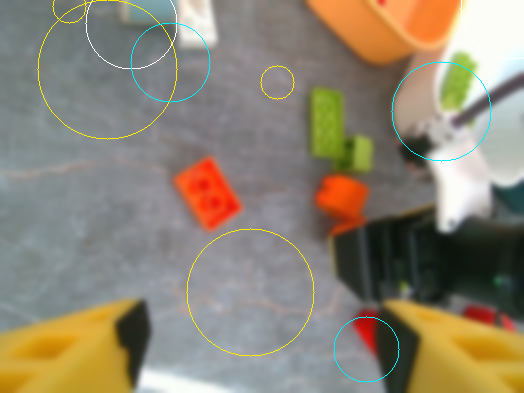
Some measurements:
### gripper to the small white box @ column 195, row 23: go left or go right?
left

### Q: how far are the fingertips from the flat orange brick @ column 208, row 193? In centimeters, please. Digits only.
15.9

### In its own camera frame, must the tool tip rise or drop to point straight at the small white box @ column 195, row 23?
up

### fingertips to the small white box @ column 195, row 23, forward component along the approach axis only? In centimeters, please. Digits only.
21.6

